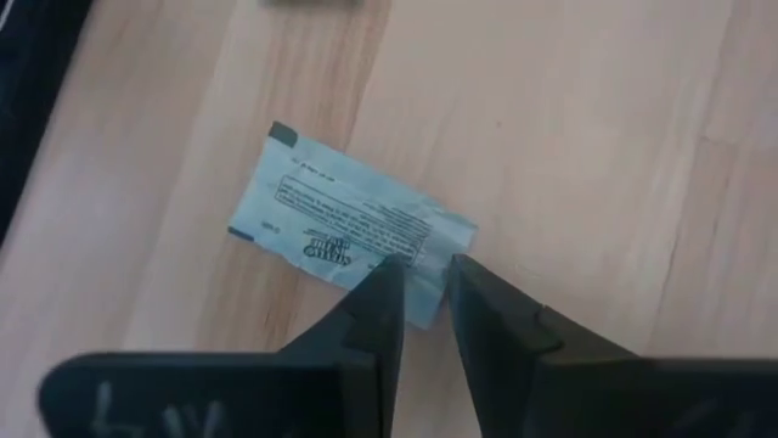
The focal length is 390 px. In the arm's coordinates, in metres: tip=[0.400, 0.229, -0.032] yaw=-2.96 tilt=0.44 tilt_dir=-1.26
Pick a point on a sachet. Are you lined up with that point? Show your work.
Sachet: pixel (353, 225)
Spot straight below the gripper: (426, 284)
Error right in the picture: about -0.016 m
Error up in the picture: about 0.014 m
Picture right, in the arm's axes = (cos(yaw), sin(yaw)) = (cos(-2.96), sin(-2.96)) = (-0.984, -0.181)
Picture up, in the arm's axes = (-sin(yaw), cos(yaw)) = (0.181, -0.984)
Move = error right * picture right + error up * picture up = -0.016 * (-0.984, -0.181) + 0.014 * (0.181, -0.984) = (0.018, -0.011) m
Target = tip + move = (0.400, 0.229) + (0.018, -0.011) = (0.418, 0.218) m
Distance to move = sqrt(0.018^2 + (-0.011)^2) = 0.021 m
Lined up (within 0.02 m)? 0.021 >= 0.02, so no
